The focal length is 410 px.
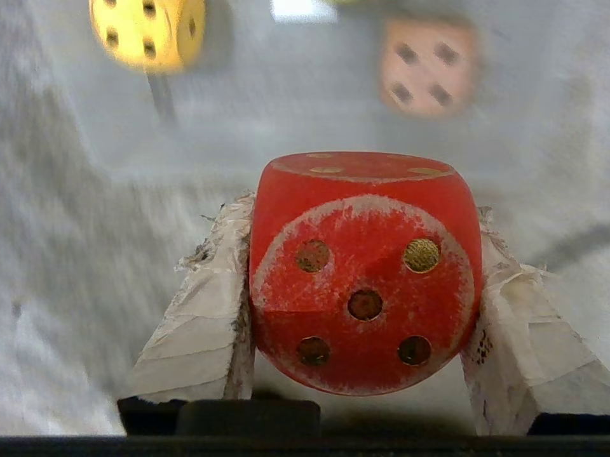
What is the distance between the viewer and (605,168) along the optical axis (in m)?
0.289

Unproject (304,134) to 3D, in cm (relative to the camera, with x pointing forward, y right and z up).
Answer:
(30.9, 0.0, 7.1)

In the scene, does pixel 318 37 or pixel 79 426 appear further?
pixel 79 426

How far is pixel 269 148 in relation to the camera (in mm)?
320

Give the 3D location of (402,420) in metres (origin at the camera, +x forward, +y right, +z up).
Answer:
(0.503, 0.121, -0.239)

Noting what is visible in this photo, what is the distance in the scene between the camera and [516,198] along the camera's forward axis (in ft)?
1.028

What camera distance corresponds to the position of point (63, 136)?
1.116 ft

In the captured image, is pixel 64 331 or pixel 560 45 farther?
pixel 64 331

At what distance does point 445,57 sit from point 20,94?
31.4cm

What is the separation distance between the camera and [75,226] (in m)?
0.396

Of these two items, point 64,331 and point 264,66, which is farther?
point 64,331

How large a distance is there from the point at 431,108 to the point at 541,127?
10.3cm

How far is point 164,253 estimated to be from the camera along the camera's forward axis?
1.318ft

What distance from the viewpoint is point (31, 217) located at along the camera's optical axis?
1.304 ft

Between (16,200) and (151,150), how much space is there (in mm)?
156

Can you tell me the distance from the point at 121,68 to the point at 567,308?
1.396ft

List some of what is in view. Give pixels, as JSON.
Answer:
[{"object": "red die", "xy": [364, 273]}]

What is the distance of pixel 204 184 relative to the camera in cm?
34.8
